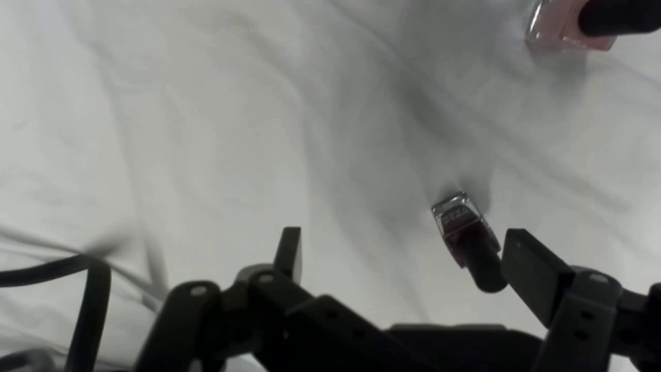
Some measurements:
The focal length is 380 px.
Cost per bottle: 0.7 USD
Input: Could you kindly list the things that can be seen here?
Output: Two small bottles with black caps, a white cloth, a black gripper and a black cable are in view.
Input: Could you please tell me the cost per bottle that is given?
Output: 0.7 USD
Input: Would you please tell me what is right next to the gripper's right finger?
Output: A small dark bottle
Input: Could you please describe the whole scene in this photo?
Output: A black two-fingered gripper reaches in from the bottom edge over a wrinkled white cloth. A small dark red bottle with a black cap lies near its right finger, and a pink bottle with a black cap is partly visible at the top right. A black cable curves in at the lower left.
Input: Could you estimate how far the dark nail polish bottle at (460, 222) is from the camera (cm)? Return JSON.
Output: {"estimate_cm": 22.6}
